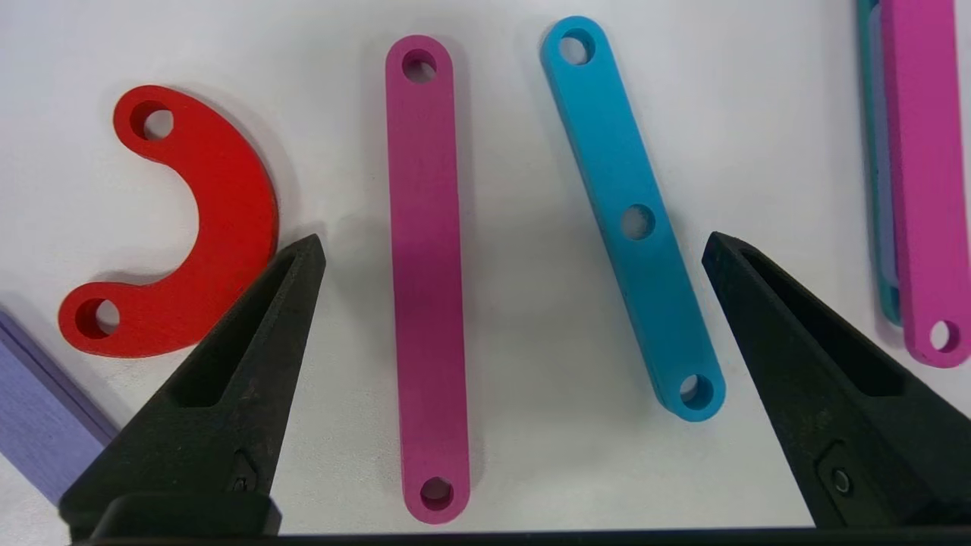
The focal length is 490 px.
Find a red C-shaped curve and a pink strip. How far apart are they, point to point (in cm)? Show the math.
Red C-shaped curve: at (170, 309), depth ≈ 12.3 cm
Pink strip: at (426, 252), depth ≈ 12.8 cm
Offset in the image plane ≈ 6.6 cm
Depth offset = 12.8 - 12.3 = 0.5 cm
Distance = sqrt(offset in the image plane^2 + depth offset^2) = sqrt(6.6^2 + 0.5^2) = 6.6 cm
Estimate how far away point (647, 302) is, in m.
0.134
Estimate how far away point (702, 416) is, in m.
0.135
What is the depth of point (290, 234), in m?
0.131
